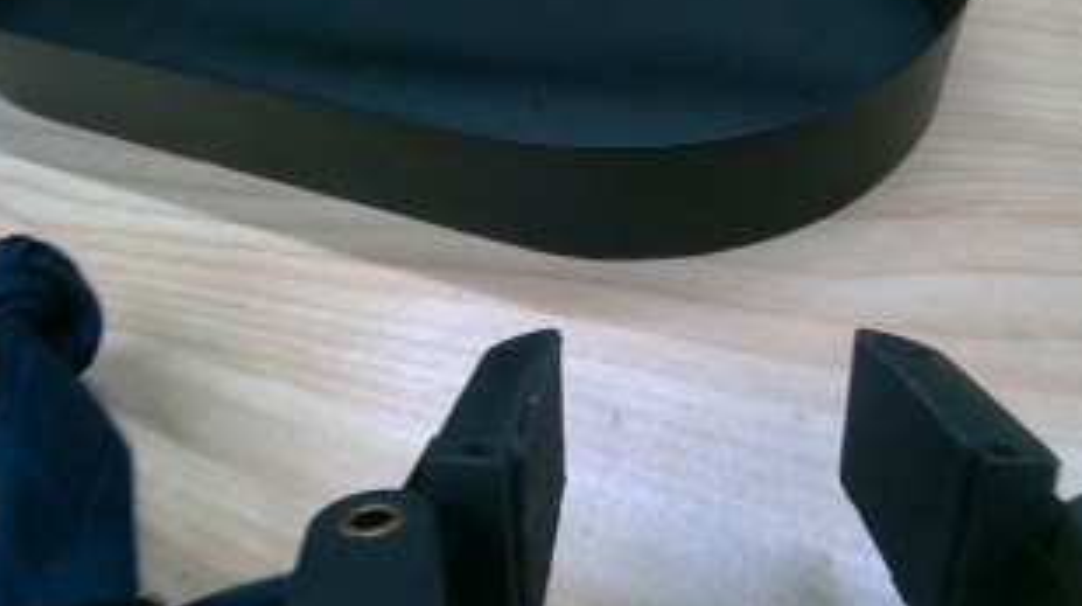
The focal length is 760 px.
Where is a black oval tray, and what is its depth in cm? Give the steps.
Location: (586, 99)
Edge pixels: (12, 101), (936, 101)
Size in pixels = 936 - 12 = 924 px
Real size: about 23.5 cm
Depth = focal length * real size / size in pixels = 760 * 23.5 / 924 = 19.3 cm
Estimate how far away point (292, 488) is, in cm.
13.6
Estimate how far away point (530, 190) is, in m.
0.149
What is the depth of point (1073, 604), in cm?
6.4
